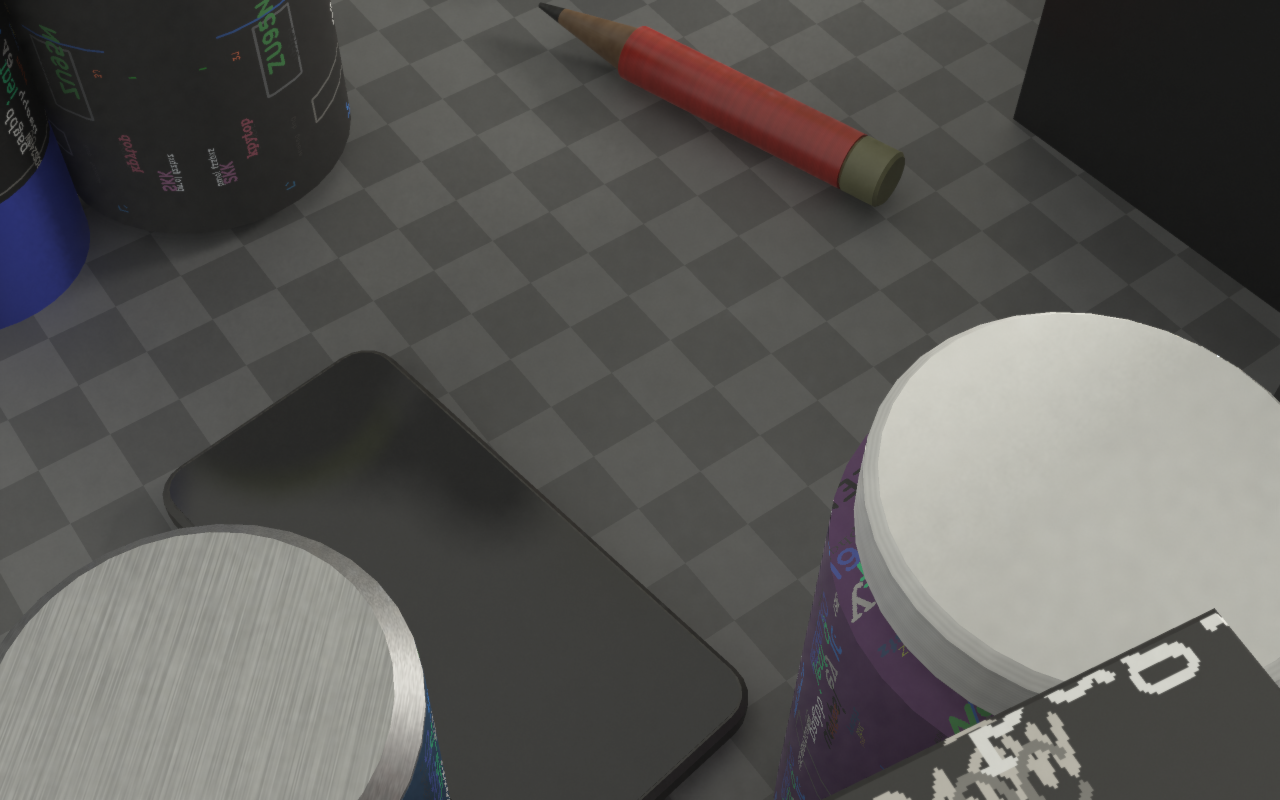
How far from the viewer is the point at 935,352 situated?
0.818 feet

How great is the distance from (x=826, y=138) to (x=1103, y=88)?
0.257 feet

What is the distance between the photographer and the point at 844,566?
0.246 m

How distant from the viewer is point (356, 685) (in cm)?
22.5

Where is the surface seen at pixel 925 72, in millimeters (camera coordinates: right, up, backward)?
(89, 102, -487)

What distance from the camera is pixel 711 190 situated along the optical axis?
0.455 m

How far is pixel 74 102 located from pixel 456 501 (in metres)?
0.144

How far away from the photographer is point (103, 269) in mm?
433

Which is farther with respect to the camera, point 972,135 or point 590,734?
point 972,135

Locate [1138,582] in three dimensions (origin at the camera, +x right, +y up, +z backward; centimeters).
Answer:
(7.1, -2.6, -22.4)

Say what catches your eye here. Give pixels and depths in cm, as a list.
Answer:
- marker (742, 106): 45.5 cm
- phone (478, 590): 36.4 cm

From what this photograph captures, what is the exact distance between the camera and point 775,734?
0.353m

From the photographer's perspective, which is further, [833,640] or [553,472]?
[553,472]

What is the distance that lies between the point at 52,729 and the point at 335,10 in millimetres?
329

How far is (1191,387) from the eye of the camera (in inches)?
9.66

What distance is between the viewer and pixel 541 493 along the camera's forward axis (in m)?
0.383

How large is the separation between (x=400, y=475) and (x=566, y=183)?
115mm

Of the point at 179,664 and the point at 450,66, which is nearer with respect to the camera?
the point at 179,664
